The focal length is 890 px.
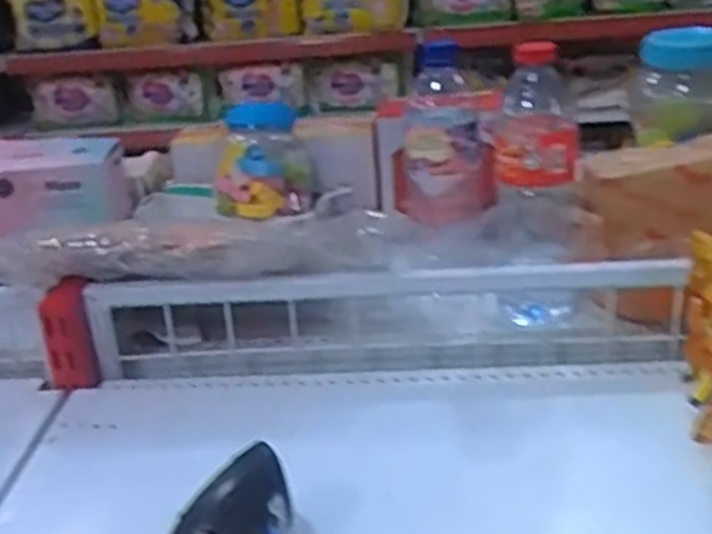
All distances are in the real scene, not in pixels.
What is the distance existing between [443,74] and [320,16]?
1.023m

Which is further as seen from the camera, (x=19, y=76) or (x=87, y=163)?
(x=19, y=76)

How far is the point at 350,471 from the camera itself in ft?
1.904

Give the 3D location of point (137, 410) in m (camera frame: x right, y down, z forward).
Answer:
(-0.167, 0.110, 0.677)

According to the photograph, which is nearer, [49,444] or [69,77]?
[49,444]

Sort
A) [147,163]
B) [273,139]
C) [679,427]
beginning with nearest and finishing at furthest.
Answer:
[679,427] → [273,139] → [147,163]

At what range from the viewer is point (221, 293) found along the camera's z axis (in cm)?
70.4

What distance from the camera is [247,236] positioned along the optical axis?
69.0cm

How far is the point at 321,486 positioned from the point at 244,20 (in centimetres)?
136.0

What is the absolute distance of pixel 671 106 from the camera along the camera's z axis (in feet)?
2.771

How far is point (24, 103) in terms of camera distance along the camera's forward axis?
1.938m

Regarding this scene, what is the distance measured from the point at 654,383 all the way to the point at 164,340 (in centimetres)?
39.5

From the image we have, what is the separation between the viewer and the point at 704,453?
0.579 m

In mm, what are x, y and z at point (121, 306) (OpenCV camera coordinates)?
(-187, 31, 707)

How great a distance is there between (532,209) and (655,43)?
0.603 feet

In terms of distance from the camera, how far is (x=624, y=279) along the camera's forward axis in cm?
68.0

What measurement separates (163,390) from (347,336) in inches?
6.14

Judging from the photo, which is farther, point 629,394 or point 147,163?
point 147,163

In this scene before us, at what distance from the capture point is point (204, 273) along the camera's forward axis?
693 millimetres

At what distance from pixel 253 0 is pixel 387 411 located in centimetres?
129.8

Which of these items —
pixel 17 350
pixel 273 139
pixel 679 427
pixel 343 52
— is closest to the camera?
pixel 679 427

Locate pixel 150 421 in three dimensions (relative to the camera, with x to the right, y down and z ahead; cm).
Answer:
(-15.3, 11.5, 65.8)

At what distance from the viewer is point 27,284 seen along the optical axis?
2.327 ft
